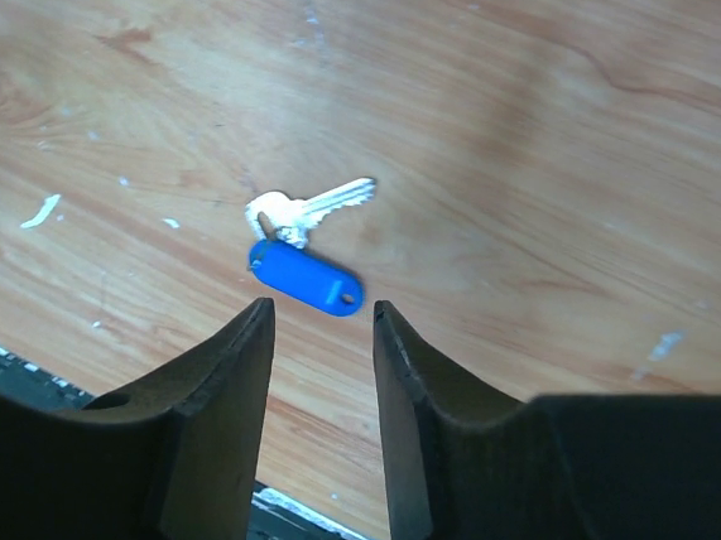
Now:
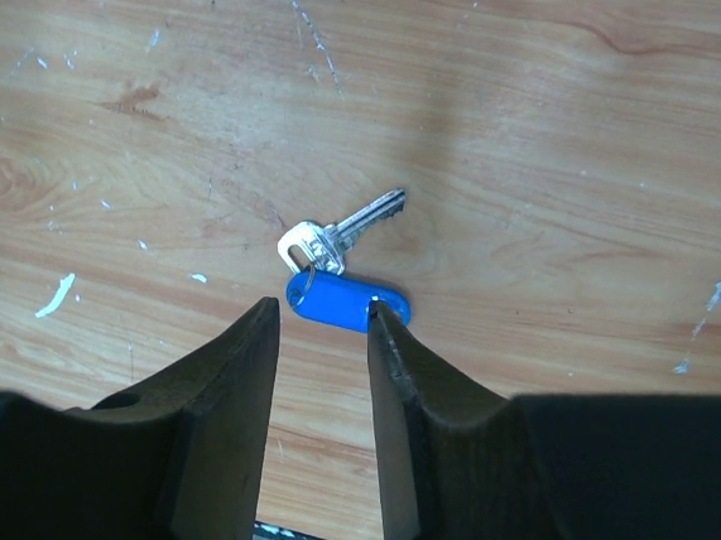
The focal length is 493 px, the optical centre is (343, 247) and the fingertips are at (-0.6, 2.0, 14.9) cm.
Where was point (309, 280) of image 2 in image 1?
[272, 248]
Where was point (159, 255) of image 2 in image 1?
[137, 194]
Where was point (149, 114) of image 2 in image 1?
[141, 56]
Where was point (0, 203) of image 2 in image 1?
out of view
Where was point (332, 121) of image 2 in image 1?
[314, 99]
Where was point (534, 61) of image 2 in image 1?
[524, 77]
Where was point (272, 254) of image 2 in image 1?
[240, 215]
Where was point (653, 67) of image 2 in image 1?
[644, 108]
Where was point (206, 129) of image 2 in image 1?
[193, 82]
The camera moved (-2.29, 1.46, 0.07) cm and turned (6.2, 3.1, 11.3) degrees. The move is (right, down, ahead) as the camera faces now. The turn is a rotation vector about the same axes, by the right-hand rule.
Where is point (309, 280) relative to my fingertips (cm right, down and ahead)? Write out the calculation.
Match in image 1: (272, 248)
Lens distortion: small
With the camera's turn undone = (272, 248) rotated by (-6.2, -3.1, -11.3) degrees = (251, 318)
Disparity in x = 251 - 309 = -58 px
Pixels from centre = 251 - 343 = -92 px
Depth = (focal length · move right - pixels from centre · move ahead) / disparity = (493 · (-2.29) - (-92) · 0.07) / (-58) = (-1128.97 - (-6.44)) / (-58) = -1122.53 / (-58) = 19.4 cm
Right of the camera = (x - centre x) · depth / focal length = (309 - 343) · 19.4 / 493 = -1.3 cm
Down from the camera = (y - centre y) · depth / focal length = (280 - 247) · 19.4 / 493 = 1.3 cm
From the fingertips = (right, down, depth) - fingertips = (-1.3, 1.3, 19.4) - (-0.6, 2.0, 14.9) = (-0.7, -0.7, 4.5) cm
Between the fingers? no
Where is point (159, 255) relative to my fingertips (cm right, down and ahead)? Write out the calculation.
Match in image 1: (137, 194)
Lens distortion: small
With the camera's turn undone = (137, 194) rotated by (-6.2, -3.1, -11.3) degrees = (104, 292)
Disparity in x = 104 - 159 = -55 px
Pixels from centre = 104 - 343 = -239 px
Depth = (focal length · move right - pixels from centre · move ahead) / disparity = (493 · (-2.29) - (-239) · 0.07) / (-55) = (-1128.97 - (-16.73)) / (-55) = -1112.24 / (-55) = 20.2 cm
Right of the camera = (x - centre x) · depth / focal length = (159 - 343) · 20.2 / 493 = -7.5 cm
Down from the camera = (y - centre y) · depth / focal length = (255 - 247) · 20.2 / 493 = 0.3 cm
From the fingertips = (right, down, depth) - fingertips = (-7.5, 0.3, 20.2) - (-0.6, 2.0, 14.9) = (-6.9, -1.7, 5.3) cm
Between the fingers? no
